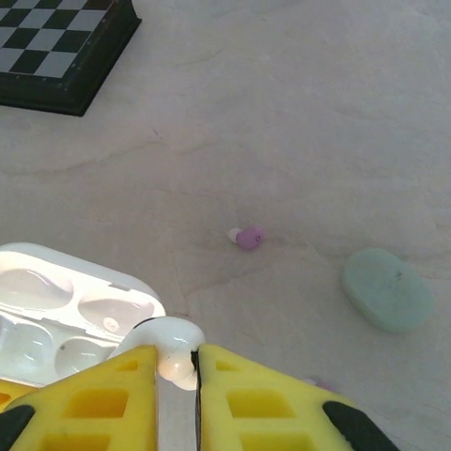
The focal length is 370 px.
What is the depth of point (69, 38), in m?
0.444
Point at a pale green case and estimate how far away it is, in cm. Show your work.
Location: (387, 288)
Opposite edges: (362, 313), (409, 266)
Span in pixels = √((409 - 362)² + (313 - 266)²) = 66 px
Actual span ≈ 4.5 cm
Distance from the camera = focal length × actual span / span in pixels = 370 × 4.5 / 66 = 25.2 cm
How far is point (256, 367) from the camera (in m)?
0.077
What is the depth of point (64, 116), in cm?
44.0
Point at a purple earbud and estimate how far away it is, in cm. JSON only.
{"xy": [250, 238], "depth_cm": 30.0}
